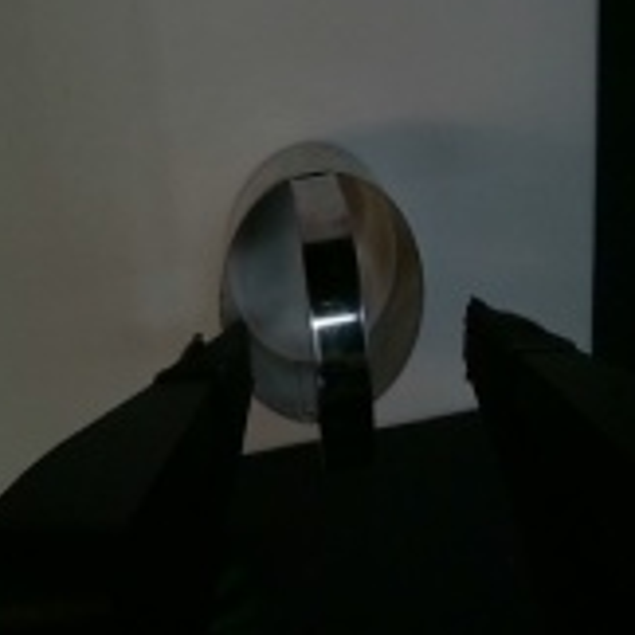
Tell me if the point near (x=60, y=166) is beyond 10 centimetres from the camera. Answer yes or no. Answer: yes
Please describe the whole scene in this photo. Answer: The view is dim, with two dark gripper fingers reaching in from the lower left and lower right. Between them is a round, hollow-looking pale object with a shiny dark strip running down across it. Behind it is a plain pale surface, with dark areas below and at the right edge.
I want to know how far the point at (x=464, y=80) is from the camera. Answer: 19.6 centimetres
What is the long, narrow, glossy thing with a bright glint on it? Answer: It looks like a shiny curved strip, possibly a handle, though its exact identity isn't clear.
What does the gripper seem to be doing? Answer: It seems to be lining up its open fingers to grasp something.
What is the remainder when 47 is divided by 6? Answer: 5
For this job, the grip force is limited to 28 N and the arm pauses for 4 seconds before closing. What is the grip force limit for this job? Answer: 28 N
